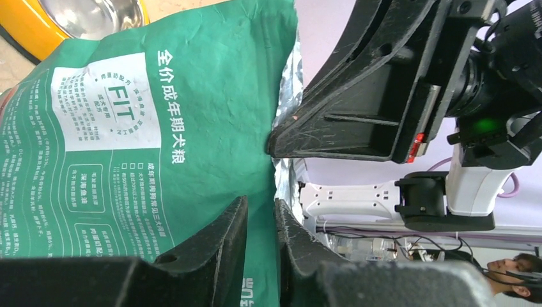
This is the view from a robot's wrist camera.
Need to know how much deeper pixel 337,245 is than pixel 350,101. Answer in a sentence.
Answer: Pixel 337,245 is farther from the camera than pixel 350,101 by 35.0 inches.
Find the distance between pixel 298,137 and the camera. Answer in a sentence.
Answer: The depth of pixel 298,137 is 5.9 inches.
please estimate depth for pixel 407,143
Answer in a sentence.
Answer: Pixel 407,143 appears at a camera distance of 6.4 inches.
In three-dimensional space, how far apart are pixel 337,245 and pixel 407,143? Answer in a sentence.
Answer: The vector from pixel 337,245 to pixel 407,143 has a length of 37.9 inches.
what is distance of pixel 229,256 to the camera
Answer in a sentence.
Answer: The z-distance from the camera to pixel 229,256 is 3.7 inches.
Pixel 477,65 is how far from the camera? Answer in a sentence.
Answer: Judging by eye, pixel 477,65 is 7.4 inches from the camera.
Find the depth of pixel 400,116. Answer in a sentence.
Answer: Judging by eye, pixel 400,116 is 6.3 inches from the camera.
